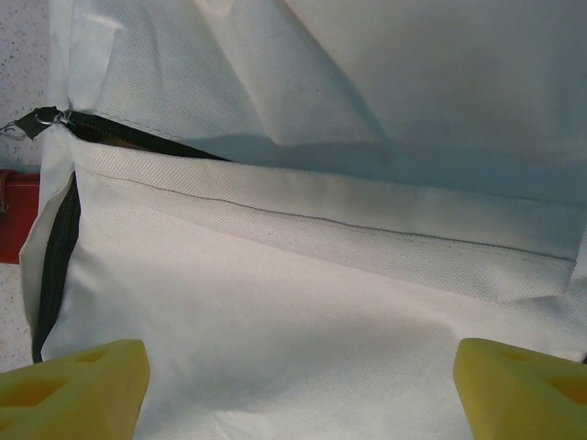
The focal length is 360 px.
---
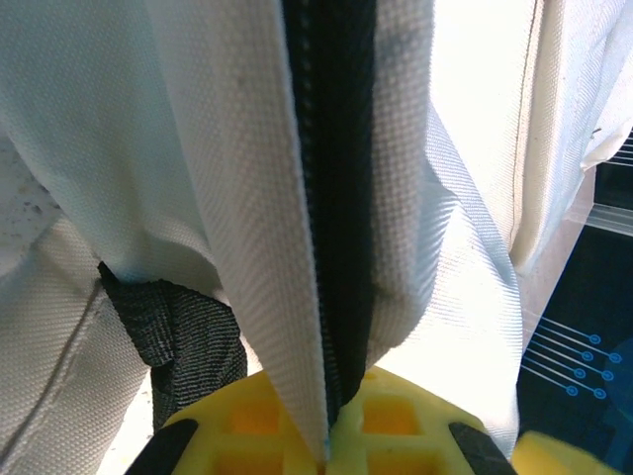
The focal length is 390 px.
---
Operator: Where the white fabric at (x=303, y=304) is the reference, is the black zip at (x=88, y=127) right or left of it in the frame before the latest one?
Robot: Left.
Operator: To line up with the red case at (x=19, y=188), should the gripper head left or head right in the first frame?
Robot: Left.
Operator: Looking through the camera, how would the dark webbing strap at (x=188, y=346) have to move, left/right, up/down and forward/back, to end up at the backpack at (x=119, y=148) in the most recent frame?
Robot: 0.011 m left, 0.059 m up and 0.021 m back.
